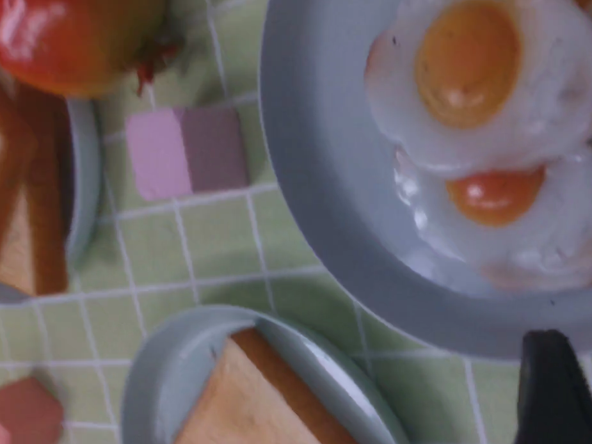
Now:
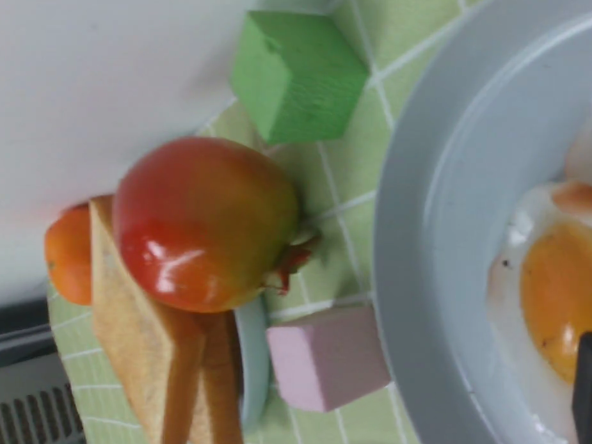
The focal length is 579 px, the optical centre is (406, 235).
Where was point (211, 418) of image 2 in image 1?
[32, 240]
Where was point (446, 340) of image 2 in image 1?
[317, 126]
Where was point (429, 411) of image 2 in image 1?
[298, 185]
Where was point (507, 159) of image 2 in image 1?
out of view
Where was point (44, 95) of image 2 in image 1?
out of view
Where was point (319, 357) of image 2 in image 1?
[189, 138]
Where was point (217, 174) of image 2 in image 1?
out of view
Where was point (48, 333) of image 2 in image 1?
out of view
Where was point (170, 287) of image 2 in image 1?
[24, 50]
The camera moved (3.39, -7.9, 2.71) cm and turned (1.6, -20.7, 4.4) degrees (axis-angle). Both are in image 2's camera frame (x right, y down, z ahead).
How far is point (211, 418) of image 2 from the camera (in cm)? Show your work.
Same point in image 1: (32, 240)
Lens distortion: small
Without the rotation = (32, 240) rotated by (-1.6, 20.7, -4.4) degrees = (283, 272)
Disparity in y = 272 − 418 = -146 px
Pixels from centre = 272 − 235 = 37 px
Depth = (focal length × move down − pixels from centre × move ahead) / disparity = (579 × (-7.9) − 37 × 2.71) / (-146) = (-4574.1 − 100.27) / (-146) = -4674.37 / (-146) = 32.0 cm
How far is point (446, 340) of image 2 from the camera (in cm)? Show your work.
Same point in image 1: (317, 126)
Lens distortion: small
Without the rotation = (317, 126) rotated by (-1.6, 20.7, -4.4) degrees = (521, 141)
Disparity in y = 141 − 340 = -199 px
Pixels from centre = 141 − 235 = -94 px
Depth = (focal length × move down − pixels from centre × move ahead) / disparity = (579 × (-7.9) − (-94) × 2.71) / (-199) = (-4574.1 − (-254.74)) / (-199) = -4319.36 / (-199) = 21.7 cm
